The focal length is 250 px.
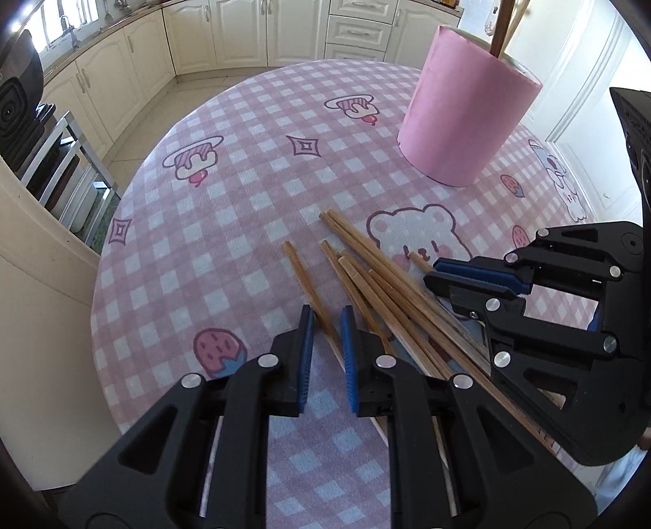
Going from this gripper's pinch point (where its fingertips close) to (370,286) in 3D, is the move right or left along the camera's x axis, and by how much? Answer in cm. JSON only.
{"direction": "right", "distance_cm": 2.3}

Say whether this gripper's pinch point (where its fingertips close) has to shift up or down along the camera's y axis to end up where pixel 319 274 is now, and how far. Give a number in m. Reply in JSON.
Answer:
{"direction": "up", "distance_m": 0.022}

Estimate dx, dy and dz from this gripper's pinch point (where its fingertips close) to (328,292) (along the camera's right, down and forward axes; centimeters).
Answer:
(0.1, -1.3, 0.1)

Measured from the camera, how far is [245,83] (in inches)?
8.63

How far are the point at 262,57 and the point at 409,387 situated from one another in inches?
77.32

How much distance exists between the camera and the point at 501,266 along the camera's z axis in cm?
10.8

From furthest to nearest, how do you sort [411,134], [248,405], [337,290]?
1. [411,134]
2. [337,290]
3. [248,405]

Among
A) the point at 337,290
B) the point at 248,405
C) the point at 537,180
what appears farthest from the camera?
the point at 537,180

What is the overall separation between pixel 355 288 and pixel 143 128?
70.31 inches

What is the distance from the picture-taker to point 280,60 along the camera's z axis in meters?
1.371

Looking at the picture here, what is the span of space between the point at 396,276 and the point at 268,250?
72mm

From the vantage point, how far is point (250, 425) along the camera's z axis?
5.0 centimetres

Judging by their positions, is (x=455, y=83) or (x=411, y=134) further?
(x=411, y=134)

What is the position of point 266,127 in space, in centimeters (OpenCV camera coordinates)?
(-5.0, -10.1, 18.5)

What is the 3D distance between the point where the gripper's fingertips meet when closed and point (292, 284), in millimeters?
25

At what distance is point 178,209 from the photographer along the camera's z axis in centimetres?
14.4

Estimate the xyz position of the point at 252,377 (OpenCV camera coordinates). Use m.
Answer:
(-0.023, 0.040, 0.069)

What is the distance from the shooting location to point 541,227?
173 millimetres

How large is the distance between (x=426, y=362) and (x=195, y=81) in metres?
2.171

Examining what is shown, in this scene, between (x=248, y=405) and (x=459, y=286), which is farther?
(x=459, y=286)

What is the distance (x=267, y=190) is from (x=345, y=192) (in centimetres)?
5.1

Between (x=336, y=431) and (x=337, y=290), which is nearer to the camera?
(x=336, y=431)

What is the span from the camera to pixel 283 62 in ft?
4.563

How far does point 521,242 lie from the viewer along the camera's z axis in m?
0.161

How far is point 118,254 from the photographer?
4.93 inches

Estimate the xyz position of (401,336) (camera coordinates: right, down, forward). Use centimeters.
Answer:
(3.7, 4.3, 11.9)

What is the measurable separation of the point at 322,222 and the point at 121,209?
0.154m
